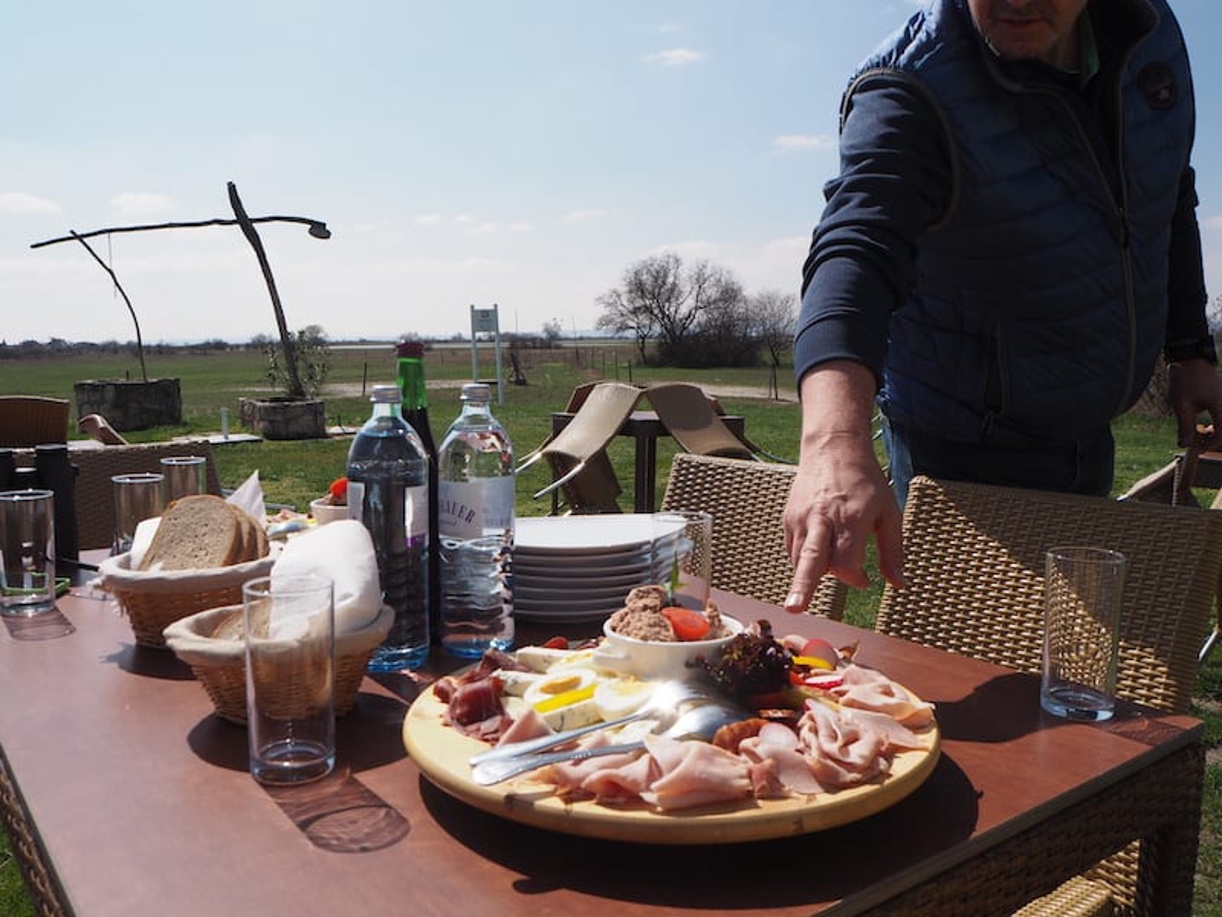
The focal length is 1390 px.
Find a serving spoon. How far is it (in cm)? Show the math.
Location: (682, 731)
Endpoints: (471, 777), (746, 712)
Span in pixels = √((746 − 471)² + (777 − 712)²) = 283 px
Actual span ≈ 21.0 cm
Distance = focal length × actual span ÷ span in pixels = 1390 × 21.0 ÷ 283 = 103.1 cm
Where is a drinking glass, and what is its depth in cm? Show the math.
Location: (289, 677)
Endpoints: (289, 576), (290, 783)
Span in pixels = √((290 − 289)² + (783 − 576)²) = 207 px
Actual span ≈ 15.9 cm
Distance = focal length × actual span ÷ span in pixels = 1390 × 15.9 ÷ 207 = 106.8 cm
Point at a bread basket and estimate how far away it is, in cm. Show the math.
Location: (232, 659)
Endpoints: (165, 641), (367, 662)
Span in pixels = √((367 − 165)² + (662 − 641)²) = 203 px
Actual span ≈ 16.7 cm
Distance = focal length × actual span ÷ span in pixels = 1390 × 16.7 ÷ 203 = 114.3 cm
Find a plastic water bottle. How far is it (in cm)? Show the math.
Location: (394, 523)
Endpoints: (379, 385), (410, 667)
Span in pixels = √((410 − 379)² + (667 − 385)²) = 284 px
Actual span ≈ 26.4 cm
Distance = focal length × actual span ÷ span in pixels = 1390 × 26.4 ÷ 284 = 129.2 cm
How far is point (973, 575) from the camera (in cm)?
164.0
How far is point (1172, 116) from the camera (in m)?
1.704
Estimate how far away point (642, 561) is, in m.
1.508
